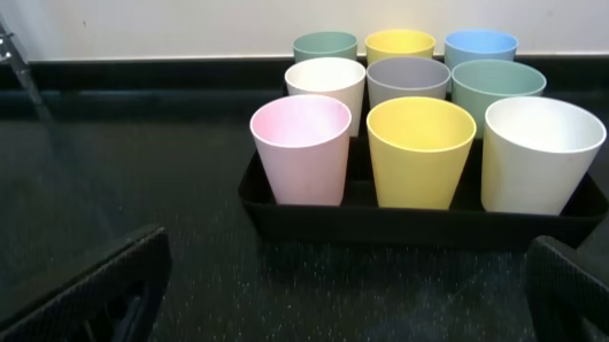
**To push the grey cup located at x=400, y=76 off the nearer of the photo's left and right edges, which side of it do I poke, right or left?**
Left

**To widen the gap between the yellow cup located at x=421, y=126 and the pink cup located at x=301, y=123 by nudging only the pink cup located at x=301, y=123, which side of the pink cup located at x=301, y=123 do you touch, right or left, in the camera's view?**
Right

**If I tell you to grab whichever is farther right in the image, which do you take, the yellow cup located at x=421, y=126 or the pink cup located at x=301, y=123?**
The yellow cup

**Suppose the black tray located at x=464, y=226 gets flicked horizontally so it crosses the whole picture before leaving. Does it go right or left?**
Left

